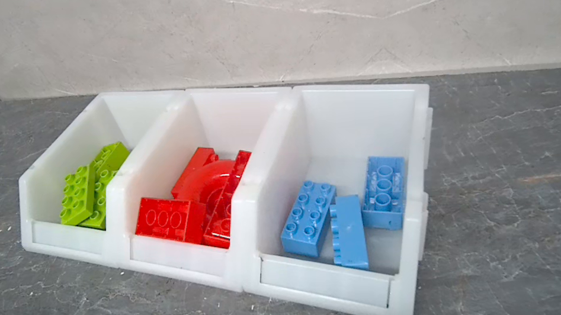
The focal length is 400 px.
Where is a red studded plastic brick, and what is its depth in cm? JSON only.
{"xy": [166, 219], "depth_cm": 34.0}
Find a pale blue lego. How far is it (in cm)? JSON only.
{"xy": [300, 236], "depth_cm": 32.4}
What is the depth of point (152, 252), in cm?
33.2
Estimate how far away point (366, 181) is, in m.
0.344
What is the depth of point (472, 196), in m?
0.341
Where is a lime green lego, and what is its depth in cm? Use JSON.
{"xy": [83, 199], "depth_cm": 38.9}
